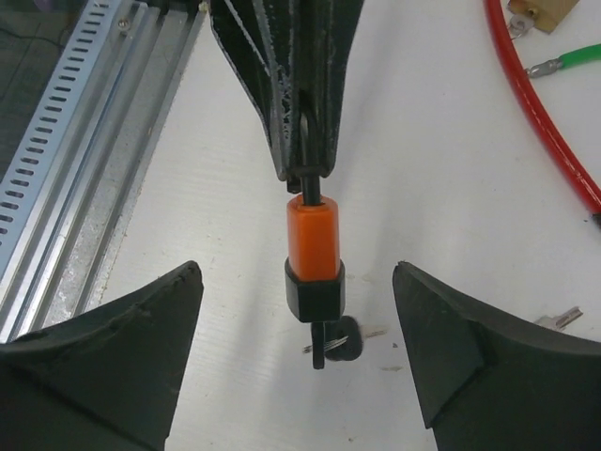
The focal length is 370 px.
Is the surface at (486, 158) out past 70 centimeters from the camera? no
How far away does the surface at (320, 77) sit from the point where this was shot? 12.1 centimeters
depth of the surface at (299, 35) 11.3 centimeters
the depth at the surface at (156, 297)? 10.4 centimeters
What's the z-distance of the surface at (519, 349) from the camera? 6.6 centimeters
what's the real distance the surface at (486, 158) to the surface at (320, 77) 23.6 centimeters
